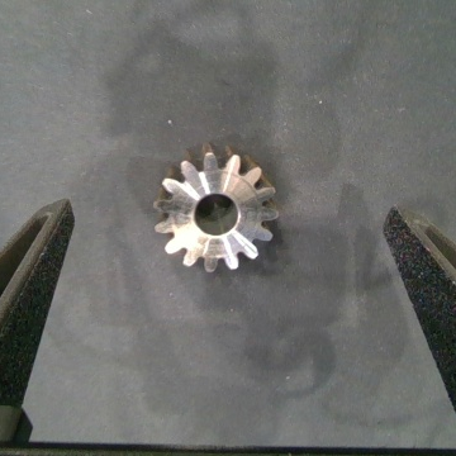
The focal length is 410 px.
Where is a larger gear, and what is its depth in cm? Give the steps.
Pixel: (218, 213)
Opposite edges: (184, 248), (253, 167)
Size in the image = sqrt((253 - 184)**2 + (248 - 167)**2) = 106 px
Physical size ~ 3.7 cm
Distance from the camera = focal length * physical size / size in the image = 410 * 3.7 / 106 = 14.3 cm
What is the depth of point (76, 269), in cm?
17.6
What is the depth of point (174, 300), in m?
0.183
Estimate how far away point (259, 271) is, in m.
0.179
